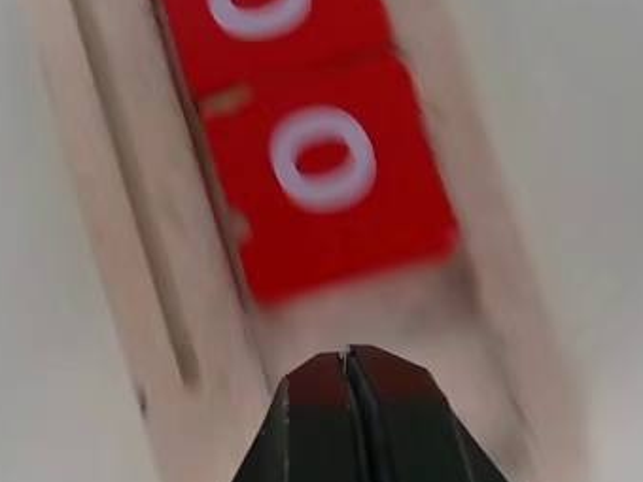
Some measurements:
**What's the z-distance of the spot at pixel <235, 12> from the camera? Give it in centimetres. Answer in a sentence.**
The spot at pixel <235, 12> appears at a camera distance of 11.1 centimetres.

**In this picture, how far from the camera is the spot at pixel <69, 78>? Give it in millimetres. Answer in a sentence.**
The spot at pixel <69, 78> has a depth from the camera of 115 millimetres.

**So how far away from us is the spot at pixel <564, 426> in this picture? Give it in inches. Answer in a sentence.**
The camera sees the spot at pixel <564, 426> at a depth of 4.4 inches.

